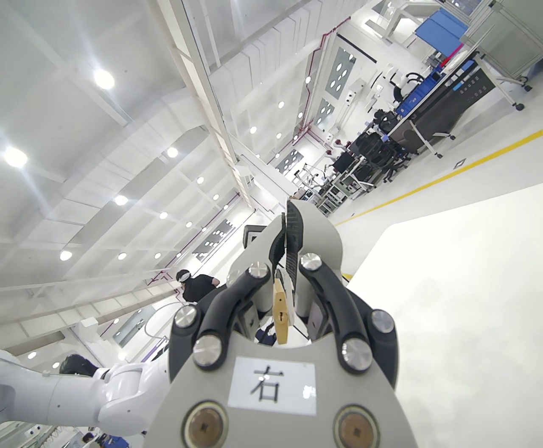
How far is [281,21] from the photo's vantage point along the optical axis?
3385mm

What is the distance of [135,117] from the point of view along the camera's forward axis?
2995 mm

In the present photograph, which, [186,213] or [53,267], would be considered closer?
[53,267]

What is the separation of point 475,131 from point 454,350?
326.0 centimetres

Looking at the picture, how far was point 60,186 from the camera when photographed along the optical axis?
2.76m

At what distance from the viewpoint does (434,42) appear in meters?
3.76

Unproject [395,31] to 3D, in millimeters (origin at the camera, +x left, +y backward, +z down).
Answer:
(-2843, -4360, -4160)

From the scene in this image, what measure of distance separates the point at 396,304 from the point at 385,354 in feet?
1.18

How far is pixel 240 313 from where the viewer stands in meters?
0.08

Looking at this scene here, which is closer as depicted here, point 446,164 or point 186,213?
point 446,164

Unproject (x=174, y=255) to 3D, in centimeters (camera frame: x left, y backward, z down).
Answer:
(307.0, -638.0, 133.7)

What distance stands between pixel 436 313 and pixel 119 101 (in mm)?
3764

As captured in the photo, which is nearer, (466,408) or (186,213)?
(466,408)

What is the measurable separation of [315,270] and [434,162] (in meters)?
3.61

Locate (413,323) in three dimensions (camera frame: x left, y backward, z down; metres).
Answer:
(-0.211, -0.290, 0.164)

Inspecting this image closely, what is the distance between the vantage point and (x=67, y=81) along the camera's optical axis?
7.006 ft

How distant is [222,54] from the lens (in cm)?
330.3

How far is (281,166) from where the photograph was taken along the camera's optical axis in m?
6.54

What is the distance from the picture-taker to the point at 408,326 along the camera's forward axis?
0.964 feet

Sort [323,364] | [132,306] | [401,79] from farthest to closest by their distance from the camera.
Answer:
[132,306]
[401,79]
[323,364]

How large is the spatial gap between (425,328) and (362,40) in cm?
650.1

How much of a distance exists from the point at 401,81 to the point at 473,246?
157.72 inches

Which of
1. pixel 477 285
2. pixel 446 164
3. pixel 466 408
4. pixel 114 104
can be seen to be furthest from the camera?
pixel 114 104
